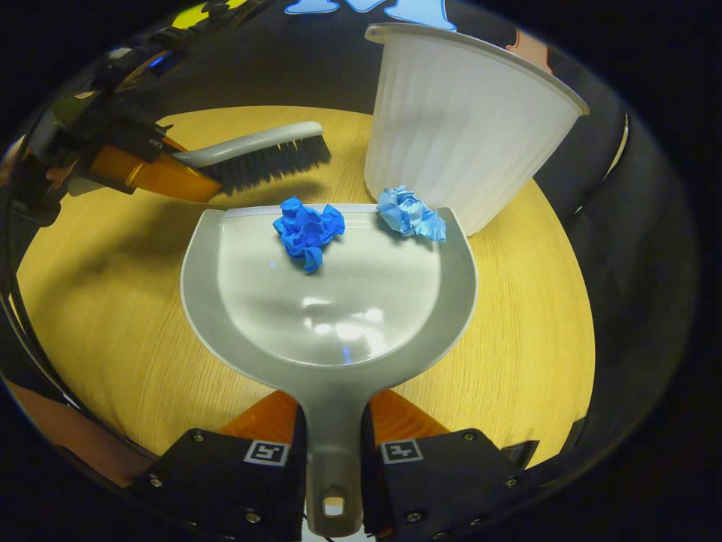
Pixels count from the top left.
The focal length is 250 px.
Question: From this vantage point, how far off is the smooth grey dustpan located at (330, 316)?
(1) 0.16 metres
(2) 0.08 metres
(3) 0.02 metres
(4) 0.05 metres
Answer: (1)

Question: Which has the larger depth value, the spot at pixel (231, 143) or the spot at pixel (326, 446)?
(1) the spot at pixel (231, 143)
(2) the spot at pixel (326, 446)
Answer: (1)

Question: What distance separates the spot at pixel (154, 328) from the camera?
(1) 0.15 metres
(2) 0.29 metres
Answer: (1)

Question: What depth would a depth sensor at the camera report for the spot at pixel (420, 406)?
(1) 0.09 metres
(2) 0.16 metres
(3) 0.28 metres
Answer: (2)

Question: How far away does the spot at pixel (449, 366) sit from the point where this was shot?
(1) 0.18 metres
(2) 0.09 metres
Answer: (1)

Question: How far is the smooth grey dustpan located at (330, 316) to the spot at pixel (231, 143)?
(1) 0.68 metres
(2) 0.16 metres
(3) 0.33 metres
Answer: (2)

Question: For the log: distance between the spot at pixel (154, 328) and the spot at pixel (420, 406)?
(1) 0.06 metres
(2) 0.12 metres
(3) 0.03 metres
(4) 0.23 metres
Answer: (4)

